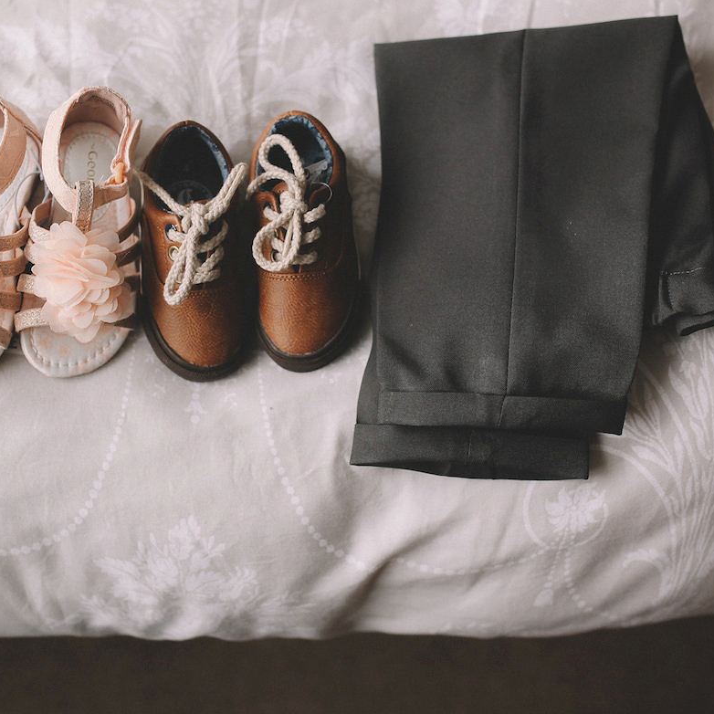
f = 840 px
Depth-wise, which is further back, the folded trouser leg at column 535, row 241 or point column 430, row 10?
point column 430, row 10

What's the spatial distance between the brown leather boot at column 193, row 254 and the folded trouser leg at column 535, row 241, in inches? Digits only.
6.8

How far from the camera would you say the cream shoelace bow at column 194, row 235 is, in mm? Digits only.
412

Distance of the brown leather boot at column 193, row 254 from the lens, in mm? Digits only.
414

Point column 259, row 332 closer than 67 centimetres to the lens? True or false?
True

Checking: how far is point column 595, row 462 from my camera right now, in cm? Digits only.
43.1

